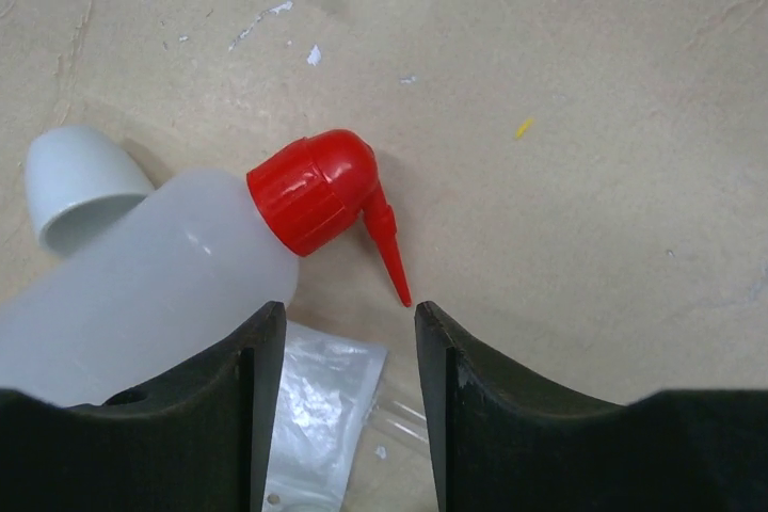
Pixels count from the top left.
Question: From the camera's view, if a tape measure were pulled out from the bottle @ (x=153, y=292) to reach the gripper, which way would it extend, left or right?
Answer: right

Question: A card covers exactly one half of the image, left or right. Which half must it be if the bottle @ (x=153, y=292) is showing?
Answer: right

